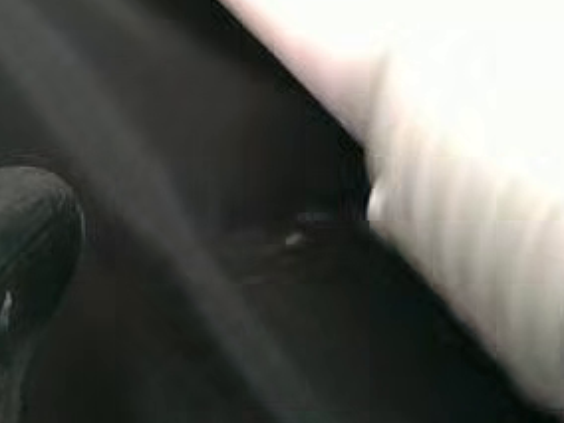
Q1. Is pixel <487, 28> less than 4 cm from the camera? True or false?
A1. false

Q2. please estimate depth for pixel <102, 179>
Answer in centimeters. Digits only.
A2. 14.4

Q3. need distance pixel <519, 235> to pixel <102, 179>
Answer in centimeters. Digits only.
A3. 8.6

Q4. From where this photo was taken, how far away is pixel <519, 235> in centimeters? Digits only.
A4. 7.9

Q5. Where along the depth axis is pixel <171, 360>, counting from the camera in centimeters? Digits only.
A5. 11.9

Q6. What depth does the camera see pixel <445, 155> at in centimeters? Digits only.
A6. 8.7

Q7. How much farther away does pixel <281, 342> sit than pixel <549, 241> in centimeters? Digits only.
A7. 4.2

